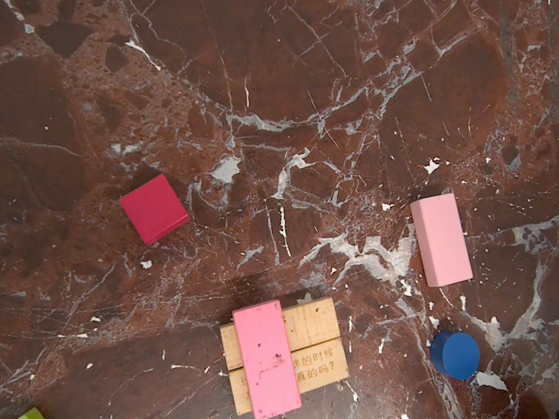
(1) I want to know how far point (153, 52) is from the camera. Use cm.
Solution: 27.0 centimeters from the camera.
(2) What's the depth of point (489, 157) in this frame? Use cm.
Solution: 30.5 centimeters.
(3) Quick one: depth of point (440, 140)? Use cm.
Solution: Point (440, 140) sits about 29.9 centimeters away.
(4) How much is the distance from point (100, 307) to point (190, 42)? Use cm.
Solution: About 17.7 centimeters.
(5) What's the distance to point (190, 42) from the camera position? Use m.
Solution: That's 0.276 meters.
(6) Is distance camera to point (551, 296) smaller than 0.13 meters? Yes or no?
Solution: No.
